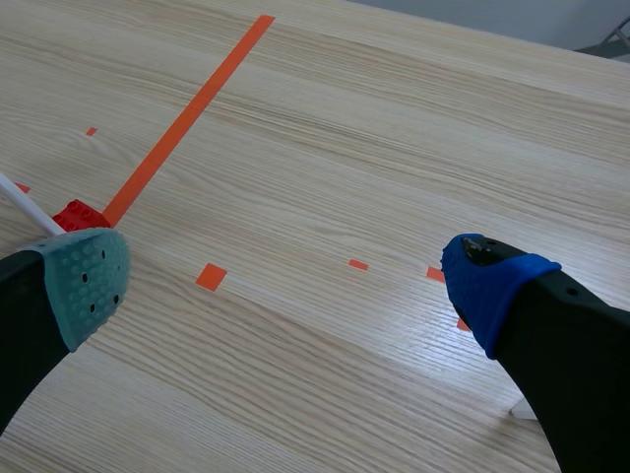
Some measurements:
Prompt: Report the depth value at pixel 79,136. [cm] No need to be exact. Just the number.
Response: 39

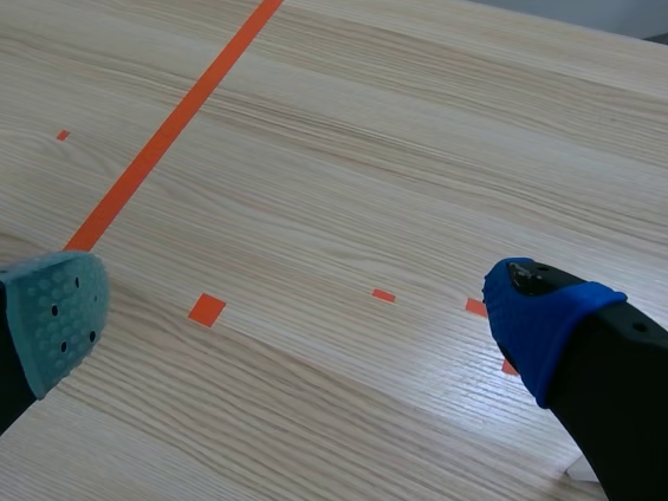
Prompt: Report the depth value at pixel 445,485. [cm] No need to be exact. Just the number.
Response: 26

